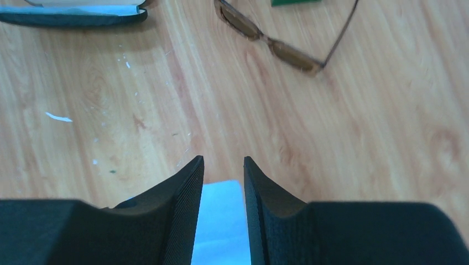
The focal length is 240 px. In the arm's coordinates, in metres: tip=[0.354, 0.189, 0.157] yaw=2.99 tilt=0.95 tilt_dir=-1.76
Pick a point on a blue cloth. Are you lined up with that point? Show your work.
Blue cloth: at (222, 237)
Where the gripper would land if lowered vertically: (222, 157)
Gap right in the picture ≈ 0.000 m
Gap up in the picture ≈ -0.096 m
Picture right, in the arm's axes = (cos(yaw), sin(yaw)) = (cos(2.99), sin(2.99)) = (-0.989, 0.151)
Picture up, in the arm's axes = (-sin(yaw), cos(yaw)) = (-0.151, -0.989)
Move = gap right · picture right + gap up · picture up = 0.000 · (-0.989, 0.151) + (-0.096) · (-0.151, -0.989) = (0.014, 0.095) m
Target = tip + move = (0.354, 0.189) + (0.014, 0.095) = (0.368, 0.284) m
Distance to move = √(0.014² + 0.095²) = 0.096 m
Lined up (within 0.02 m)? 0.096 ≥ 0.02, so no
